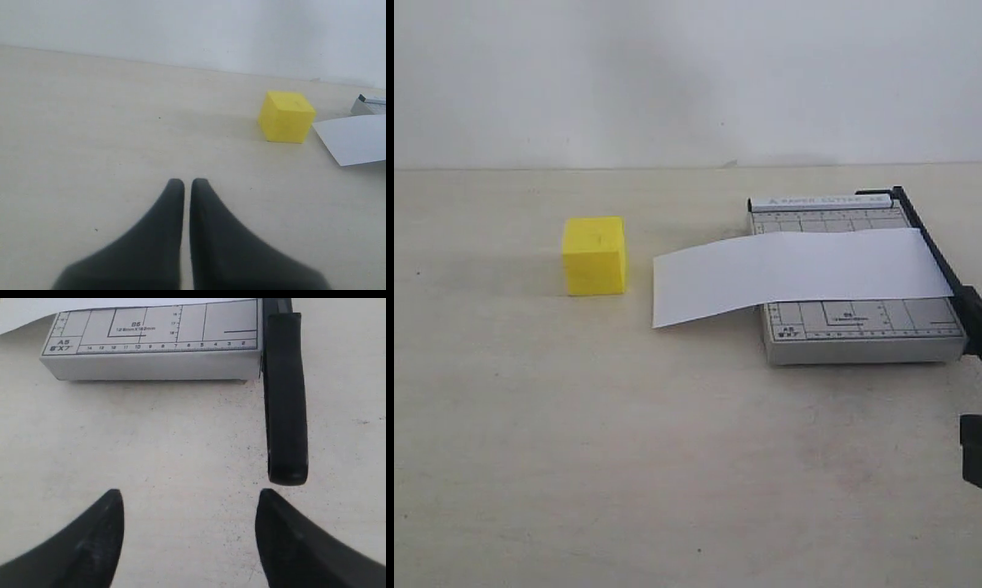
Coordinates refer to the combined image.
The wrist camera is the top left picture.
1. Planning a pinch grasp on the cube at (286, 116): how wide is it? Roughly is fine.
In reality, the cube at (286, 116) is 9 cm wide.
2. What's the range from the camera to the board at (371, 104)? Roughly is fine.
The estimated depth of the board at (371, 104) from the camera is 56 cm.
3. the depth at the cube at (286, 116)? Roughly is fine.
The camera is separated from the cube at (286, 116) by 45 cm.
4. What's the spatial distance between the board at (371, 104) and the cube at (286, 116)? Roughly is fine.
The board at (371, 104) and the cube at (286, 116) sit about 22 cm from each other.
